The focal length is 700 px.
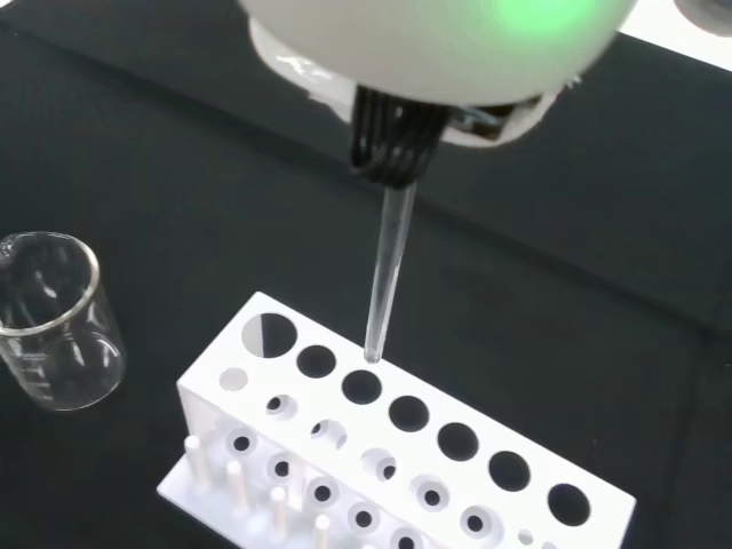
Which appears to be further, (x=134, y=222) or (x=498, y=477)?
(x=134, y=222)

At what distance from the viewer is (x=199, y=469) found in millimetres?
389

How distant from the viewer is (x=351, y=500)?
42.0 cm

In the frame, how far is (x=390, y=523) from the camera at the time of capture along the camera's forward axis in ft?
1.36

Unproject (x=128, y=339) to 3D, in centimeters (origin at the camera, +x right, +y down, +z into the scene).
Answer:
(-16.4, 4.3, 47.8)

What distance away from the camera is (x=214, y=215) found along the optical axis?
549 mm

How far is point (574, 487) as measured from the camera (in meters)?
0.35

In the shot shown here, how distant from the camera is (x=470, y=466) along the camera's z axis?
354 mm

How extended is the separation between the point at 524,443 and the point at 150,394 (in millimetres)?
241

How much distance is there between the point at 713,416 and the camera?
48.3 centimetres

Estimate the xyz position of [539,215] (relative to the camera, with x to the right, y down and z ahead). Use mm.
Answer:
(141, -50, 581)

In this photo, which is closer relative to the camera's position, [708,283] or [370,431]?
[370,431]

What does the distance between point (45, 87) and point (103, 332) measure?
1.017 ft

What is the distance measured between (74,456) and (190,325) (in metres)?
0.11

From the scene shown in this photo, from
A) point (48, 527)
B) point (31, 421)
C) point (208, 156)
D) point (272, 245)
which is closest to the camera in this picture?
point (48, 527)

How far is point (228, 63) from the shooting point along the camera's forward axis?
660mm

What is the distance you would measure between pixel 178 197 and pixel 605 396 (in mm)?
354

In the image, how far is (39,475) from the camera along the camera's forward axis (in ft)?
1.37

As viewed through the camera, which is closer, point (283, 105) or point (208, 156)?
point (208, 156)

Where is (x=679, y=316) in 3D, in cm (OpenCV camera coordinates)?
(23.4, 3.1, 53.2)

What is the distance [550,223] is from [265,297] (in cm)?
27.7

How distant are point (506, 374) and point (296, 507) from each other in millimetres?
172

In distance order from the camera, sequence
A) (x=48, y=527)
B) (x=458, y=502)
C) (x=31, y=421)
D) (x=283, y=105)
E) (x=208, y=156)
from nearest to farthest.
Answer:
(x=458, y=502) → (x=48, y=527) → (x=31, y=421) → (x=208, y=156) → (x=283, y=105)
